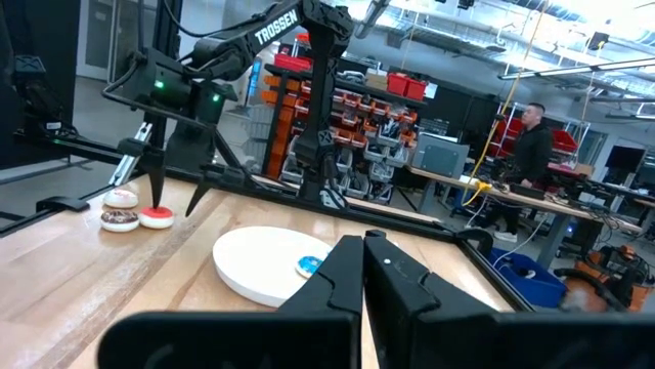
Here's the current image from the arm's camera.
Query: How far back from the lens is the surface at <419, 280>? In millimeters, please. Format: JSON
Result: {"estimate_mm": 70}
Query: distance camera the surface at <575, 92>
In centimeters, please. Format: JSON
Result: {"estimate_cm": 480.5}
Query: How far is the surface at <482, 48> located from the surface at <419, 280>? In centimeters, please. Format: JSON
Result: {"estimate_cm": 536.1}
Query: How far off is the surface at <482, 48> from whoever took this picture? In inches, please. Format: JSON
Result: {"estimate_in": 181.1}
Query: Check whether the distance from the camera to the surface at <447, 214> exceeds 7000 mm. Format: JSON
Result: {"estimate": false}
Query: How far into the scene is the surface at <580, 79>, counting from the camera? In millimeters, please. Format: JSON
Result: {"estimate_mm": 4595}
